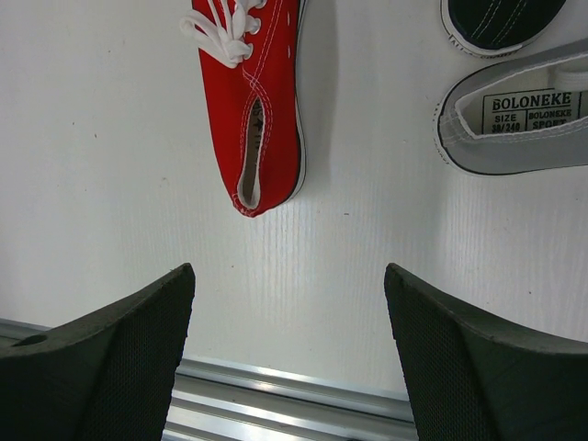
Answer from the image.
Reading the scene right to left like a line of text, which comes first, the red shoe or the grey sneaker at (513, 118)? the grey sneaker
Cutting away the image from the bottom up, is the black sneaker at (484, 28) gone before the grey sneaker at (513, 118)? no
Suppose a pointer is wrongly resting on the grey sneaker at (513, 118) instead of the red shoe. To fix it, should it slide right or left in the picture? left
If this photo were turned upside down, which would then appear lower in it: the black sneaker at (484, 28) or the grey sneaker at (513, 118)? the black sneaker
